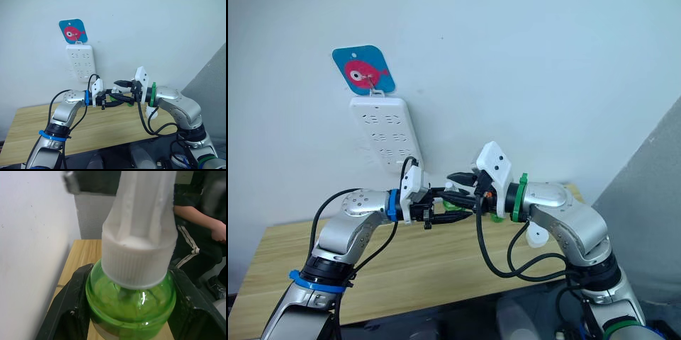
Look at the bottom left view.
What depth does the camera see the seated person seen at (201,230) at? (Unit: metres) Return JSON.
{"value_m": 0.819}
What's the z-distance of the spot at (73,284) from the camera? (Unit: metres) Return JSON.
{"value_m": 0.067}
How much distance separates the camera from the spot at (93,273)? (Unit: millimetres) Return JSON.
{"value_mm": 67}
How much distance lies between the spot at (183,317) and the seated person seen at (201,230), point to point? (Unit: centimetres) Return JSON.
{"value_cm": 92.3}
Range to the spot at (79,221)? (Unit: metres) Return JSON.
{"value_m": 0.697}
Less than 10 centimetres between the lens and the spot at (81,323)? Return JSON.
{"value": true}
